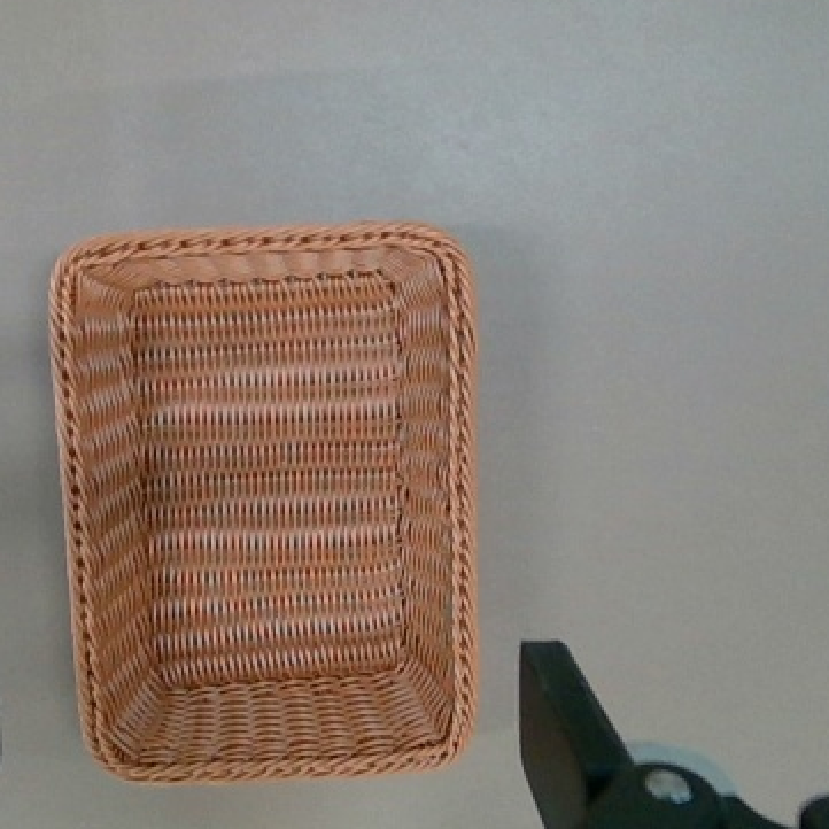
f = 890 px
- 20 centimetres forward along the gripper axis — would that still leave it short of the basket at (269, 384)?
- Yes.
